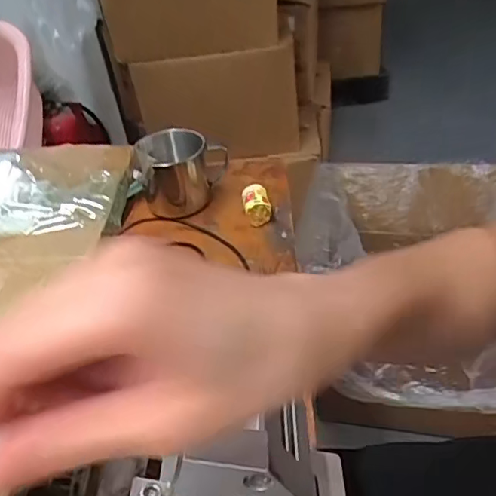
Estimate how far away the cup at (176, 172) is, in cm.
55.1
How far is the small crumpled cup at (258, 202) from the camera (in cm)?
52.2
